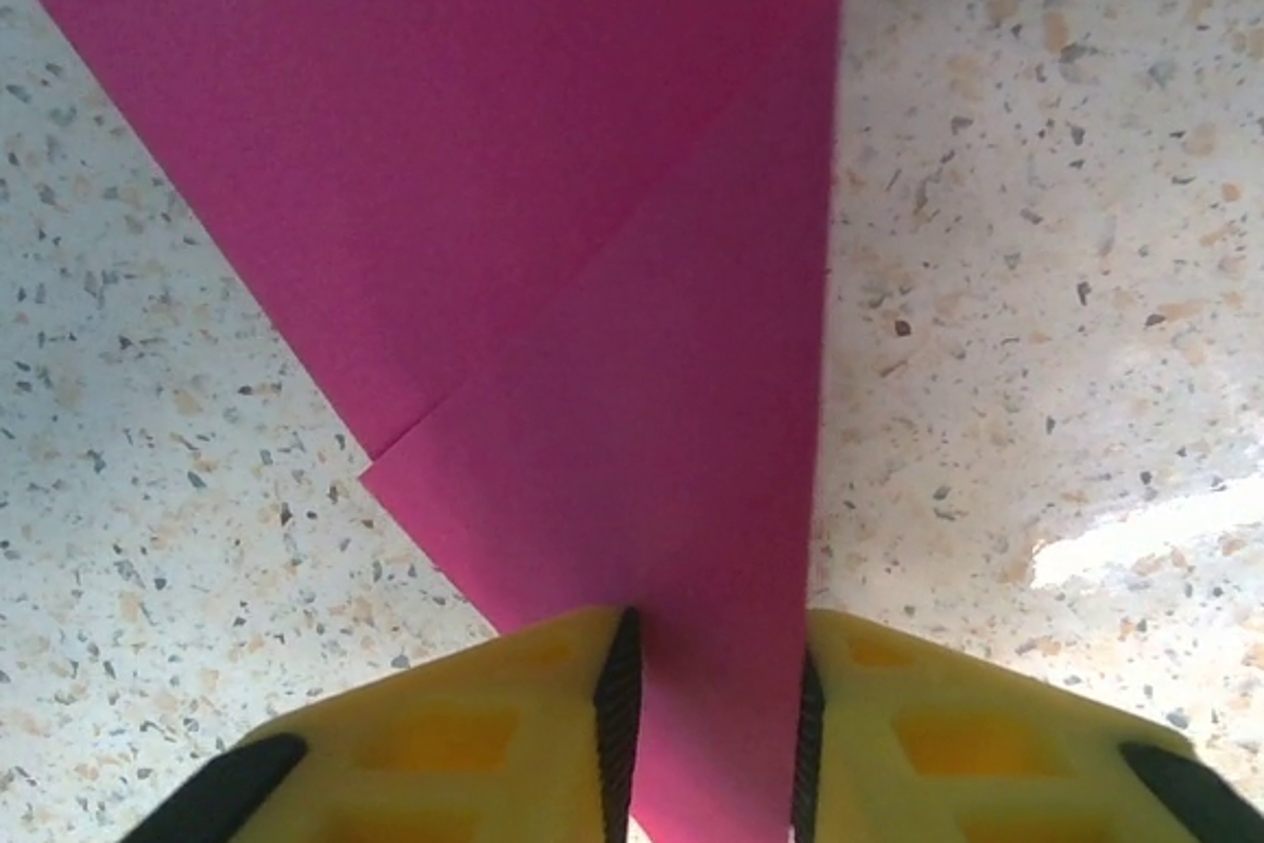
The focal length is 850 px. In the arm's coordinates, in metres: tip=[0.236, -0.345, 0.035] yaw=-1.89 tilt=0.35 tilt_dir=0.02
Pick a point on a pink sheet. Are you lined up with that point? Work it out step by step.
Pink sheet: pixel (483, 81)
Going straight down, the gripper lands at: (718, 618)
Offset right in the picture: about -0.032 m
Offset up in the picture: about 0.064 m
Picture right, in the arm's axes = (cos(yaw), sin(yaw)) = (cos(-1.89), sin(-1.89)) = (-0.314, -0.949)
Picture up, in the arm's axes = (-sin(yaw), cos(yaw)) = (0.949, -0.314)
Move = offset right * picture right + offset up * picture up = -0.032 * (-0.314, -0.949) + 0.064 * (0.949, -0.314) = (0.071, 0.010) m
New position = tip + move = (0.236, -0.345) + (0.071, 0.010) = (0.307, -0.335) m
Length of the move = sqrt(0.071^2 + 0.010^2) = 0.072 m
Lined up (within 0.02 m)? 0.072 >= 0.02, so no
